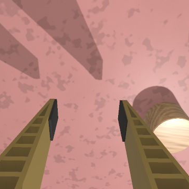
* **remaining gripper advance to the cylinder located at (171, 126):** 0.5 centimeters
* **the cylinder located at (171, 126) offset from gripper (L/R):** 7.0 centimeters to the right
